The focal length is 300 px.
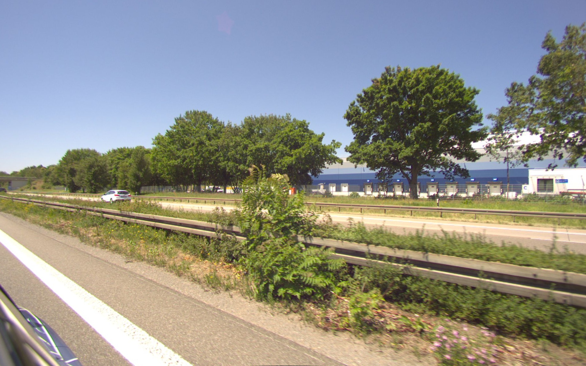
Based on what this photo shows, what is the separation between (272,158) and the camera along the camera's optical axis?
51.7 m

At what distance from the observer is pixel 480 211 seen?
1882 cm

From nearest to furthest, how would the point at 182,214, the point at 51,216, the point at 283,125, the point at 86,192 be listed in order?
the point at 182,214 < the point at 51,216 < the point at 283,125 < the point at 86,192

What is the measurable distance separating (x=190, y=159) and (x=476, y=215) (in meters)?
51.6

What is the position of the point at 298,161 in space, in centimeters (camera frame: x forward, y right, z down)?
(4756, 150, -314)

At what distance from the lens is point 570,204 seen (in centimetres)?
2218

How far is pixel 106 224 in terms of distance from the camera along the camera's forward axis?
1005 cm

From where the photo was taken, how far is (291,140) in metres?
48.8

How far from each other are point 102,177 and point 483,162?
9951 cm

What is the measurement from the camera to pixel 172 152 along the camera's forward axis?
67.1 m

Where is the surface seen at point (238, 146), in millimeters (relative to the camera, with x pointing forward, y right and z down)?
(54369, -8884, -6107)

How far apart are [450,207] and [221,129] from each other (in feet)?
188

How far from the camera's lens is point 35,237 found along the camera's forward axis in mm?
9034

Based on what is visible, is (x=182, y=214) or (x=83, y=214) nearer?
(x=182, y=214)

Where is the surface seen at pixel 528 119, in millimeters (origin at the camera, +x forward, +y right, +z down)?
(27876, 21936, -5610)

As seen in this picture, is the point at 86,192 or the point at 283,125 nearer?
the point at 283,125

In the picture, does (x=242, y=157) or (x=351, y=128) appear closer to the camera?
(x=351, y=128)

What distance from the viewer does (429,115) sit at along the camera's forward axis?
3859 centimetres

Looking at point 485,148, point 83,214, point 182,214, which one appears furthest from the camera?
point 485,148

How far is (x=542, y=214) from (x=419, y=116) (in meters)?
23.4

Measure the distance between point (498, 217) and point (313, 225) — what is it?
1481 cm

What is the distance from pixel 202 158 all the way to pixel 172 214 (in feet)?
172

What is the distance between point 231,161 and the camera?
2152 inches
